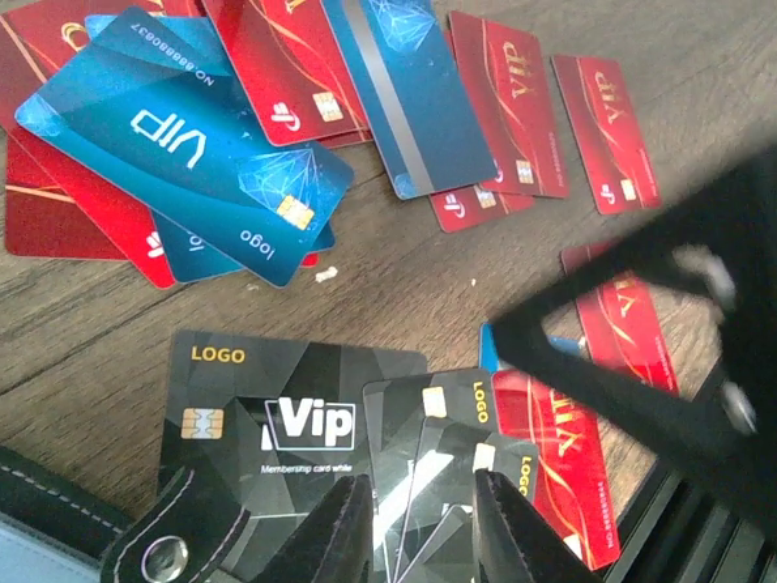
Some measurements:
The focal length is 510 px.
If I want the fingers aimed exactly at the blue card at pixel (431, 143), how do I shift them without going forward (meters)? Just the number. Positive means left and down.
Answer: -0.004, -0.049
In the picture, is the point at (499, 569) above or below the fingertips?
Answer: below
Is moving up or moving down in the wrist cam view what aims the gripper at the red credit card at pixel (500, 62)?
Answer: up
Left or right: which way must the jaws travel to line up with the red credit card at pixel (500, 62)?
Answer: right
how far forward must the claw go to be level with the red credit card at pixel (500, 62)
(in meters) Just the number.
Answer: 0.193
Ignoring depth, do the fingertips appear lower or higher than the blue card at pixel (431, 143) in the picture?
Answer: lower
